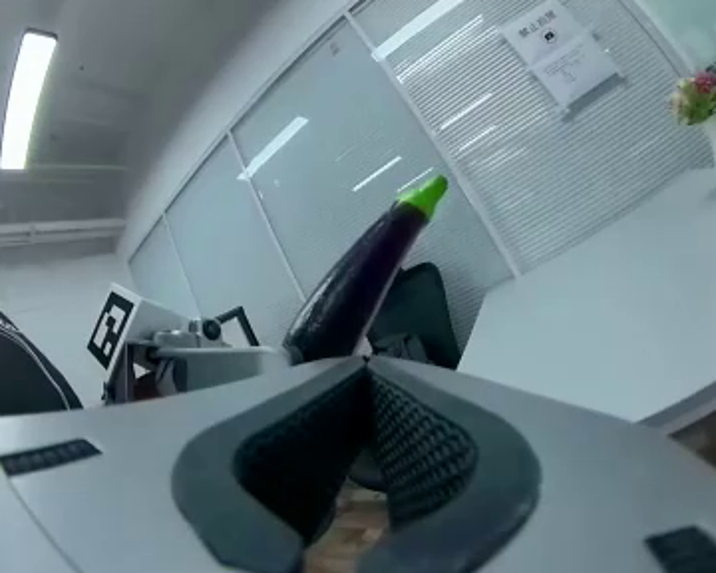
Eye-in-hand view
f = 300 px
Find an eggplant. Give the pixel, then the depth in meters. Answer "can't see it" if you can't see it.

(362, 269), 0.16 m

